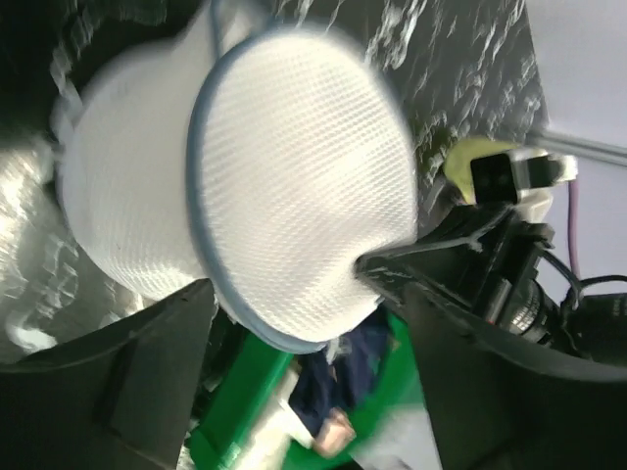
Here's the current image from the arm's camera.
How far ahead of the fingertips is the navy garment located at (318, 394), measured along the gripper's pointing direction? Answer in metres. Around 0.036 metres.
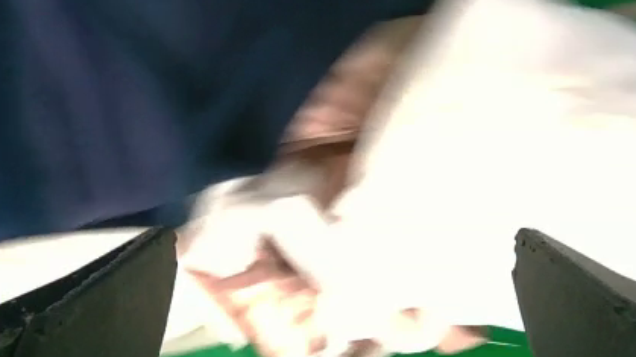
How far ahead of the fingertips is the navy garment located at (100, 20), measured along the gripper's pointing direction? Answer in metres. Around 0.068 metres.
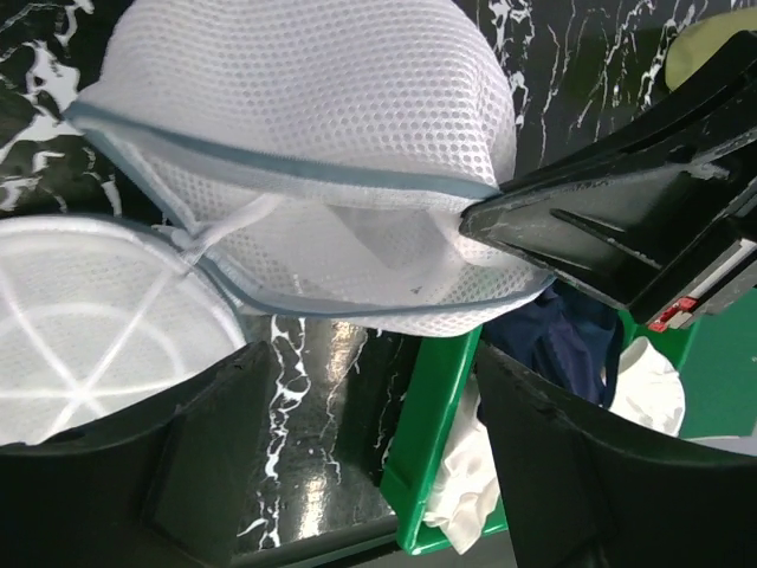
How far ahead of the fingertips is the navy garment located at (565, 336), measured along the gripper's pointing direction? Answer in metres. Around 0.139 metres.
